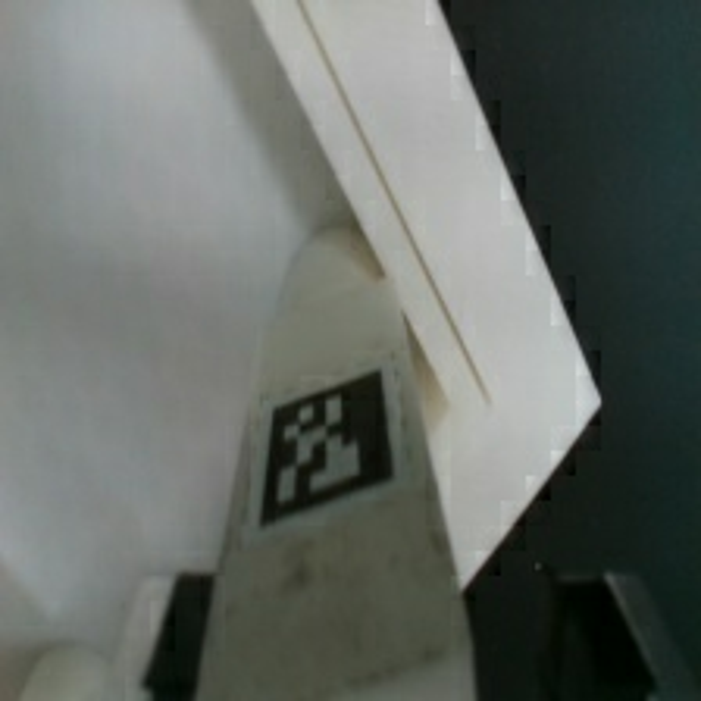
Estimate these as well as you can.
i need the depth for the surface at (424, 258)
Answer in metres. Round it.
0.11 metres

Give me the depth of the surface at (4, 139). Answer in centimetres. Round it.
12 centimetres

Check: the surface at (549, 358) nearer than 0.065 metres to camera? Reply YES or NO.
NO

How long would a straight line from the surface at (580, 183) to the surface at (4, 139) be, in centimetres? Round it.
15 centimetres

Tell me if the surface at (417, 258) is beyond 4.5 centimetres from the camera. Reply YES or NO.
YES

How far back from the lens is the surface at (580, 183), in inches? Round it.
5 inches

